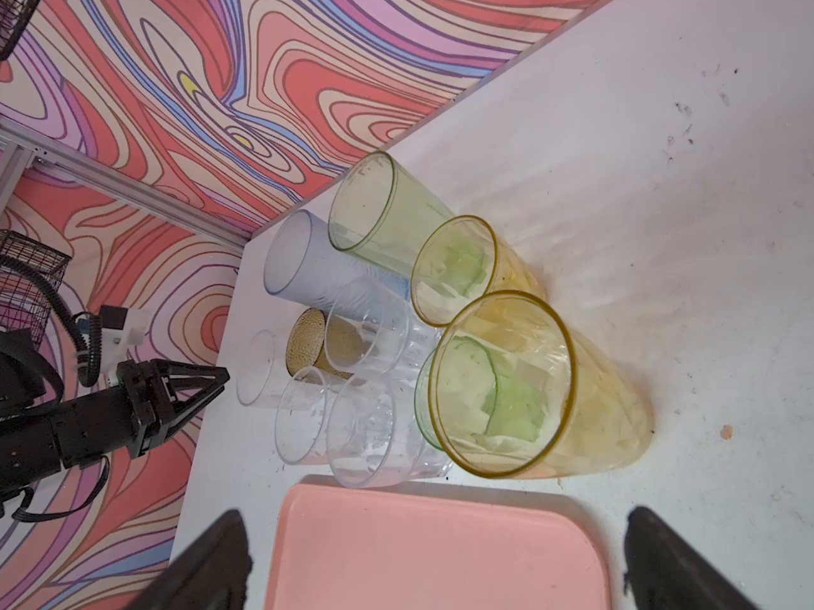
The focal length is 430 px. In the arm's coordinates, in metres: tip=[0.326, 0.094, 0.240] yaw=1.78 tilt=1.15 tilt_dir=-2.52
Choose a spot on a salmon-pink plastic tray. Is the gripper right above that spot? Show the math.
Salmon-pink plastic tray: pixel (404, 581)
Spot straight below the gripper: (690, 538)
Gap right in the image ≈ -0.231 m
Gap up in the image ≈ -0.027 m
Image right, in the arm's axes = (cos(yaw), sin(yaw)) = (cos(1.78), sin(1.78)) = (-0.208, 0.978)
Image up, in the arm's axes = (-sin(yaw), cos(yaw)) = (-0.978, -0.208)
Move = gap right × image right + gap up × image up = -0.231 × (-0.208, 0.978) + (-0.027) × (-0.978, -0.208) = (0.074, -0.220) m
New position = tip + move = (0.326, 0.094) + (0.074, -0.220) = (0.400, -0.126) m
Distance to move = √(0.074² + (-0.220)²) = 0.232 m
Lined up (within 0.02 m)? 0.232 ≥ 0.02, so no
